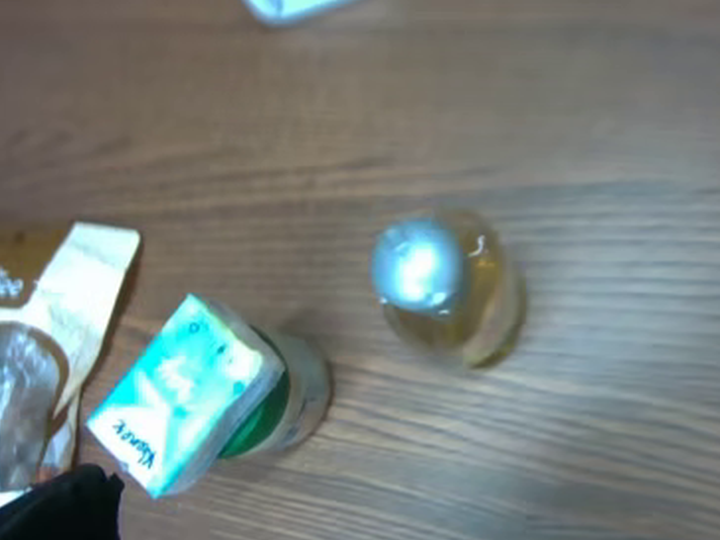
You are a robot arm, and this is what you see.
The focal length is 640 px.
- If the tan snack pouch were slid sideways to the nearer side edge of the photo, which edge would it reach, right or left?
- left
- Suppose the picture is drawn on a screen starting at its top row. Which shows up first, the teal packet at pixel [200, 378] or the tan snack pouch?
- the tan snack pouch
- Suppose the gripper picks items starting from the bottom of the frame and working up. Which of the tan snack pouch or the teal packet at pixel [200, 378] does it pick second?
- the tan snack pouch
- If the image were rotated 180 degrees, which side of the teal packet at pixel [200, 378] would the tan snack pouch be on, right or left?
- right
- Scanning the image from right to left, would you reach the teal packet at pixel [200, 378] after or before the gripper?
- after
